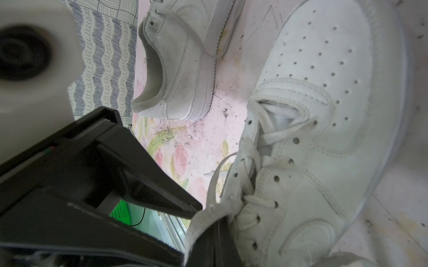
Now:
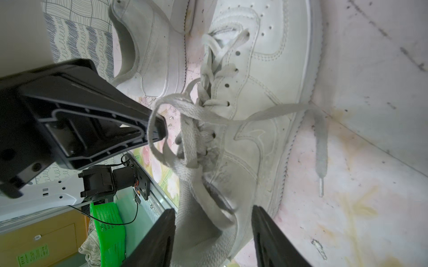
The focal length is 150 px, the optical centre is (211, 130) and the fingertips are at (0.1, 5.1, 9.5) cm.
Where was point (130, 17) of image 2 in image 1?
[162, 42]
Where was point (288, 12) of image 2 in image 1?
[374, 103]
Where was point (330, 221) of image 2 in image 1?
out of view
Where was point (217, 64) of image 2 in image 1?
[265, 143]
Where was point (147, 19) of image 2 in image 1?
[180, 43]
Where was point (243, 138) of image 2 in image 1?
[290, 253]
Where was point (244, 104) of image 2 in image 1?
[295, 206]
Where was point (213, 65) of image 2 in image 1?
[259, 143]
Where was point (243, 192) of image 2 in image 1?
out of view
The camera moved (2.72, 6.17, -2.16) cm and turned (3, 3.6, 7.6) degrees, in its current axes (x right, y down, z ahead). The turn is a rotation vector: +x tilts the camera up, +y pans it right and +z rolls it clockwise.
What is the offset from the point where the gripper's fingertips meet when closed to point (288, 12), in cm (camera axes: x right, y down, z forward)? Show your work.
Same point in image 1: (374, 103)
Lens distortion: small
With the camera's turn undone = (374, 103) rotated by (-3, -3.6, -7.6) degrees = (349, 93)
Disparity in y = 93 - 12 = 81 px
Pixels from centre = 93 - 130 = -37 px
Depth = (focal length * move down - pixels from centre * move ahead) / disparity = (150 * 6.17 - (-37) * (-2.16)) / 81 = (925.5 - 79.92) / 81 = 845.58 / 81 = 10.4 cm
Right of the camera ≈ 5.3 cm
Down from the camera ≈ -7.7 cm
From the fingertips = (right, down, depth) - fingertips = (5.3, -7.7, 10.4) - (0.1, 5.1, 9.5) = (5.2, -12.8, 0.9) cm
Is that point where the fingertips would close? no
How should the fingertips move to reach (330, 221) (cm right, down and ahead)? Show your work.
Same point in image 1: out of view, so can't triangulate
Depth ≈ 14.3 cm
Right of the camera ≈ 11.3 cm
Down from the camera ≈ 8.1 cm
From the fingertips = (right, down, depth) - fingertips = (11.3, 8.1, 14.3) - (0.1, 5.1, 9.5) = (11.2, 3.0, 4.8) cm
Is that point where the fingertips would close? no
